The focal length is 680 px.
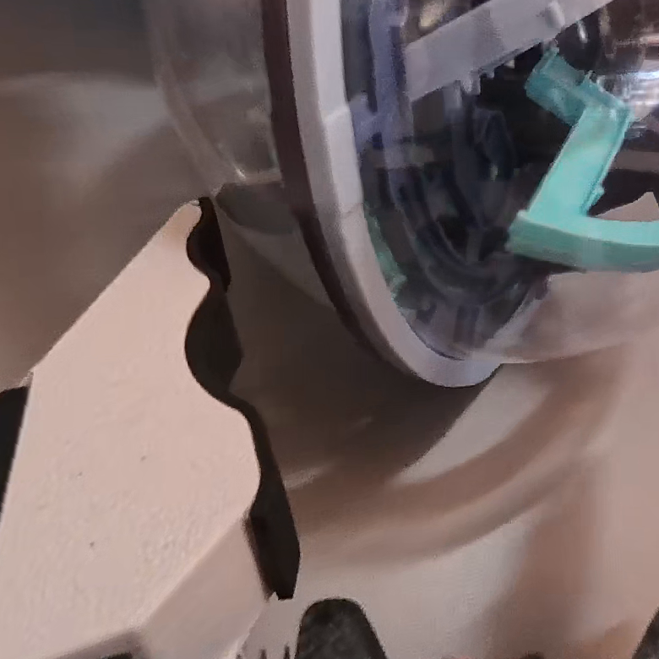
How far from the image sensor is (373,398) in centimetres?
18.8

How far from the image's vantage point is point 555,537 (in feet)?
0.568

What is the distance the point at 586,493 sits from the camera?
178 mm

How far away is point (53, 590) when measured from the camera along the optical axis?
0.074 m

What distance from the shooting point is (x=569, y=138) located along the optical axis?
0.312 ft

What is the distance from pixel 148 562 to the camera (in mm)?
74
